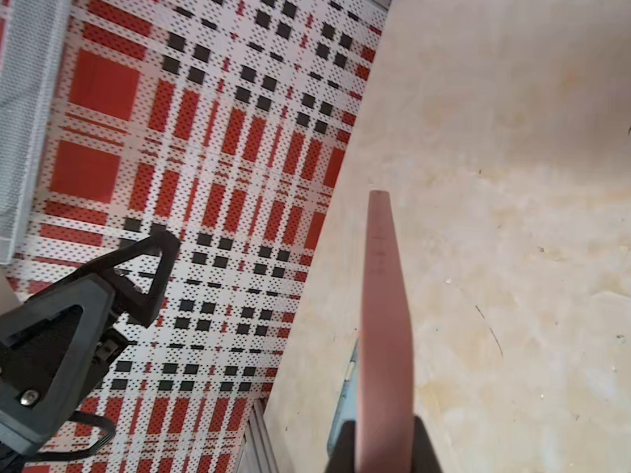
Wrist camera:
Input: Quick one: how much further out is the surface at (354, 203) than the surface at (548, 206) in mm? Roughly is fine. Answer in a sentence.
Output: I'd say 293 mm.
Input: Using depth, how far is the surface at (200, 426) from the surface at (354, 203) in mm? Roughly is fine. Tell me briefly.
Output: roughly 498 mm
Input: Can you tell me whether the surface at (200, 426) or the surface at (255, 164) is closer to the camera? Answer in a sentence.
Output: The surface at (255, 164) is nearer.
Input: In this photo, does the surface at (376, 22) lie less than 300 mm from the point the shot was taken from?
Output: No.
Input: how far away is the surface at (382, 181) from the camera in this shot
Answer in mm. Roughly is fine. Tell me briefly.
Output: Maybe 499 mm.
